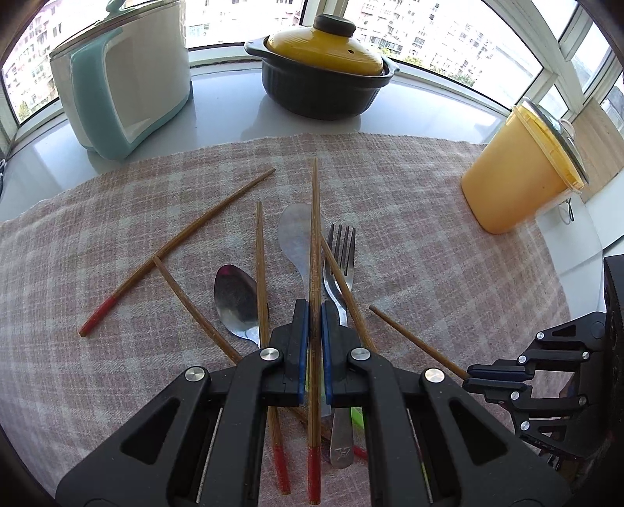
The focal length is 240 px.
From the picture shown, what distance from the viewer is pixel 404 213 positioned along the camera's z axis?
0.731 feet

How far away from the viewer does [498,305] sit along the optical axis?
20.4 cm

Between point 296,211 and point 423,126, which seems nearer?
point 296,211

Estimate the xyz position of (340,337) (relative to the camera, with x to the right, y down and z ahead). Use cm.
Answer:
(1.1, 3.6, 8.9)

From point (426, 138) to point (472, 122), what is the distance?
27.0cm

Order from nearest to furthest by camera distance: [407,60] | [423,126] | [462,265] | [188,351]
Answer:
[188,351] → [462,265] → [423,126] → [407,60]

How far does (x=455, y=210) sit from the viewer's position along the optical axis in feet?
0.809

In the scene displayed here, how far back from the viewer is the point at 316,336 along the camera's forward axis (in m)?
0.111

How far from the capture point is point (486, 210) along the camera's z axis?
232mm

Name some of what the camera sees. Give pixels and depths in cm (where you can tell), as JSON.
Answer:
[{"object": "metal spoon", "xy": [233, 300], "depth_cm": 14.9}, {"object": "checked cloth", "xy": [429, 254], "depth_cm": 20.9}, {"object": "orange lidded container", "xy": [518, 175]}, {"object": "clear plastic spoon", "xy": [295, 238]}, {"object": "metal fork", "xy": [342, 254], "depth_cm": 18.8}, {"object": "yellow lid", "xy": [322, 52], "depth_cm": 18.5}]

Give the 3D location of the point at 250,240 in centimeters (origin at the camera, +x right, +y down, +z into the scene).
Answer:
(-4.7, -0.4, 17.7)

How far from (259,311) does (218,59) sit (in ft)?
1.293

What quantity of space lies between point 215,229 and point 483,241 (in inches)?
11.33

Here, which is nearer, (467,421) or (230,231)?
(467,421)

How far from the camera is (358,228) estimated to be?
20.3 centimetres

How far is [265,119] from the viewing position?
9.64 inches

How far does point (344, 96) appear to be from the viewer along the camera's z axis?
22.4 centimetres
